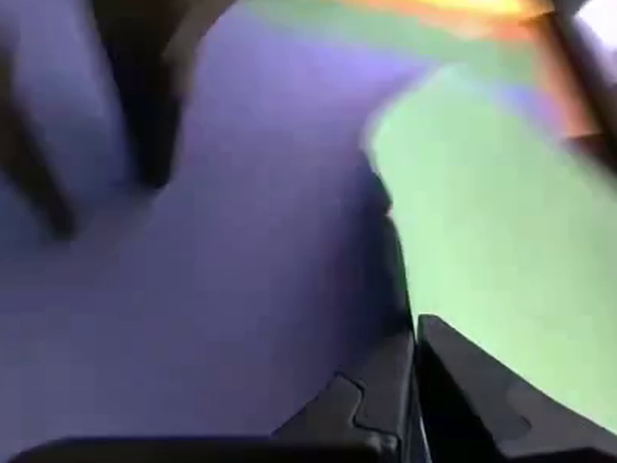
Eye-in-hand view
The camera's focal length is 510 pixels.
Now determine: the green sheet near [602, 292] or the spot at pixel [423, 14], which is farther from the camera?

The spot at pixel [423, 14].

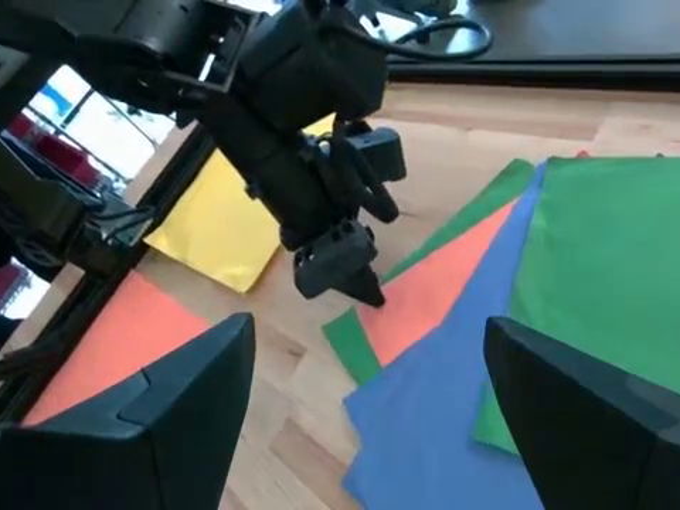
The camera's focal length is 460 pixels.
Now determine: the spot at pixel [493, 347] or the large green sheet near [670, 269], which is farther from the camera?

The large green sheet near [670, 269].

